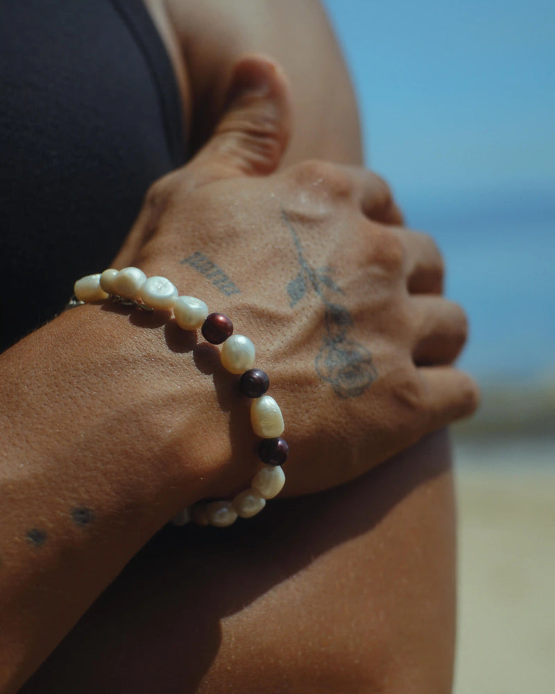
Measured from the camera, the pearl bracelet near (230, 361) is 27.8 centimetres away.
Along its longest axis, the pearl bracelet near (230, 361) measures 7.0 centimetres.
